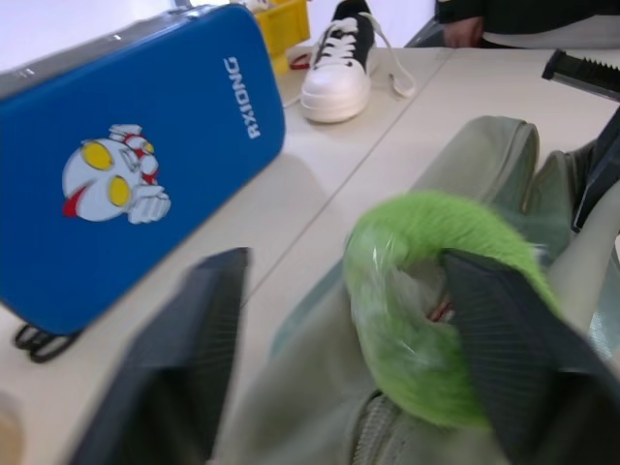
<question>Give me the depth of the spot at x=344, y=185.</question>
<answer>17.3 in</answer>
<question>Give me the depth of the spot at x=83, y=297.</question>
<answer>12.9 in</answer>
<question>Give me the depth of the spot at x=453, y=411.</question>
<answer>3.4 in</answer>
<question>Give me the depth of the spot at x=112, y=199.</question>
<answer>12.9 in</answer>
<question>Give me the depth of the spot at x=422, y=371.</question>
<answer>3.6 in</answer>
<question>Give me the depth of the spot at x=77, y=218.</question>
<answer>12.1 in</answer>
